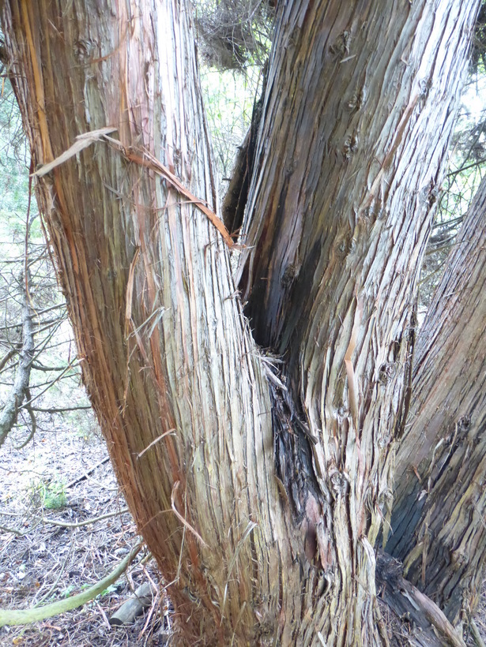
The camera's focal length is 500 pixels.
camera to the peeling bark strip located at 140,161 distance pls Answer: 744 mm
